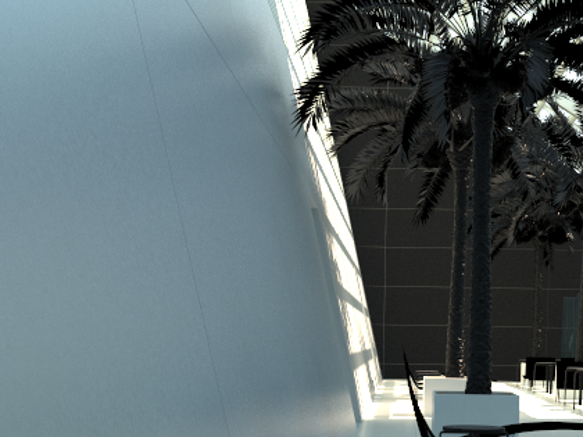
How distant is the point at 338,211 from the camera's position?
1126 inches

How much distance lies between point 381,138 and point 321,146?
239 inches

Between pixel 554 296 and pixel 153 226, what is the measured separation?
35.3 metres

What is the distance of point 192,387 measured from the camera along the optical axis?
4.74m

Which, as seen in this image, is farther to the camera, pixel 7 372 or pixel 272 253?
pixel 272 253

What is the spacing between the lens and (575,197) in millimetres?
27765

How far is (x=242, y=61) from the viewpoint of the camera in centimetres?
1066

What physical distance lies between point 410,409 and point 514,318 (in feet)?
58.1

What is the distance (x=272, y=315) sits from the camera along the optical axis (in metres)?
8.47

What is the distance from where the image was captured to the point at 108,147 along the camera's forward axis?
4.29 metres

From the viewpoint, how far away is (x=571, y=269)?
38799 millimetres

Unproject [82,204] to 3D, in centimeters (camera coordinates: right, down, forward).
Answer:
(-61, -3, 370)

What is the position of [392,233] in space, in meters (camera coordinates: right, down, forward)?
(3.22, 0.49, 39.43)

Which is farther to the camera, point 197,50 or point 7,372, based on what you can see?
point 197,50

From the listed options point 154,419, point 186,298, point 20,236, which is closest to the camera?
point 20,236

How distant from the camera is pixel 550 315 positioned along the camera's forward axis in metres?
38.7

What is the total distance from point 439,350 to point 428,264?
2765 mm

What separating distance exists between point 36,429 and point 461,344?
17976mm

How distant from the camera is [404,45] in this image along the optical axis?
1455 centimetres

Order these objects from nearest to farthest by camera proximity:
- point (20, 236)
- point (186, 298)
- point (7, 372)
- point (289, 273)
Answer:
point (7, 372) → point (20, 236) → point (186, 298) → point (289, 273)

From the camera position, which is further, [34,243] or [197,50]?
[197,50]

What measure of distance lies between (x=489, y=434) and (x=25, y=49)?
875 centimetres

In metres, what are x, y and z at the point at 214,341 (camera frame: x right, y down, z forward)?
(-0.35, 0.56, 5.58)
